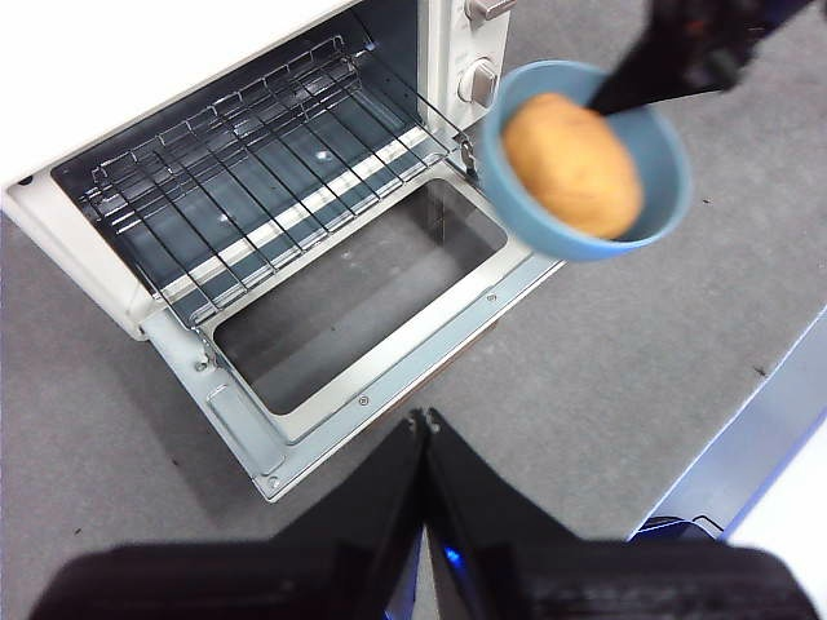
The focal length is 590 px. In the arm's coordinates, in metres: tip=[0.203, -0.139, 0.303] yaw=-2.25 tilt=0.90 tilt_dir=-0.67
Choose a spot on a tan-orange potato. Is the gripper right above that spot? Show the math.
Tan-orange potato: at (570, 164)
Where the gripper would land: (438, 594)
Error right in the picture ~ 0.077 m
Error up in the picture ~ 0.191 m
Picture right, in the arm's axes = (cos(yaw), sin(yaw)) = (cos(-2.25), sin(-2.25)) = (-0.628, -0.778)
Picture up, in the arm's axes = (-sin(yaw), cos(yaw)) = (0.778, -0.628)
Move = error right * picture right + error up * picture up = 0.077 * (-0.628, -0.778) + 0.191 * (0.778, -0.628) = (0.100, -0.180) m
Goal = tip + move = (0.203, -0.139) + (0.100, -0.180) = (0.303, -0.319) m
Distance to move = sqrt(0.100**2 + (-0.180)**2) = 0.206 m
Lined up (within 0.02 m)? 0.206 >= 0.02, so no
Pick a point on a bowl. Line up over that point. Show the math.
Bowl: at (654, 154)
Where the gripper would land: (438, 594)
Error right in the picture ~ 0.137 m
Error up in the picture ~ 0.225 m
Picture right, in the arm's axes = (cos(yaw), sin(yaw)) = (cos(-2.25), sin(-2.25)) = (-0.628, -0.778)
Picture up, in the arm's axes = (-sin(yaw), cos(yaw)) = (0.778, -0.628)
Move = error right * picture right + error up * picture up = 0.137 * (-0.628, -0.778) + 0.225 * (0.778, -0.628) = (0.089, -0.248) m
Goal = tip + move = (0.203, -0.139) + (0.089, -0.248) = (0.292, -0.387) m
Distance to move = sqrt(0.089**2 + (-0.248)**2) = 0.263 m
Lined up already (within 0.02 m)? 0.263 >= 0.02, so no
